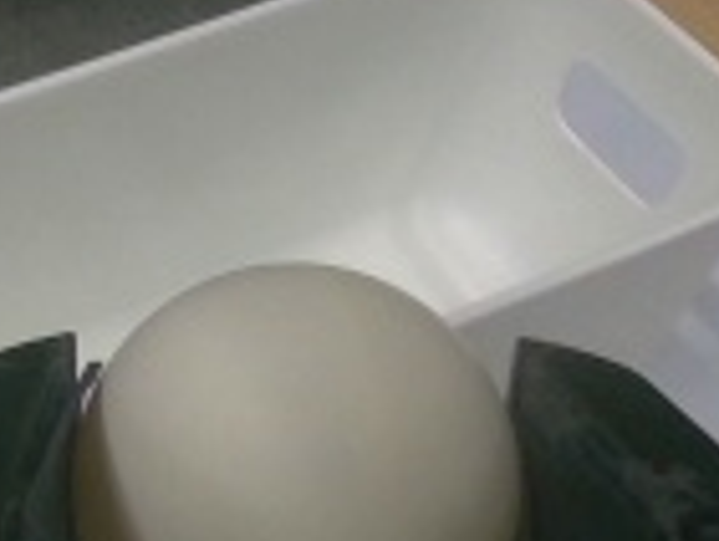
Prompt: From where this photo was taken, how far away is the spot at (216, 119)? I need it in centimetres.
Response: 27.3

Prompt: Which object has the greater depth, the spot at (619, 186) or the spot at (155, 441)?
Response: spot at (619, 186)

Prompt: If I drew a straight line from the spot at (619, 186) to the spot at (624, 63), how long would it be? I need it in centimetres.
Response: 3.1

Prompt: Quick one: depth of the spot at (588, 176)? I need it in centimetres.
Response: 30.3

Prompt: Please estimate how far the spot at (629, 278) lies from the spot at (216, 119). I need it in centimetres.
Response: 10.4

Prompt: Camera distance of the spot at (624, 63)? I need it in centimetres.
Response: 28.3

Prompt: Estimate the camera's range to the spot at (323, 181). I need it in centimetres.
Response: 31.7

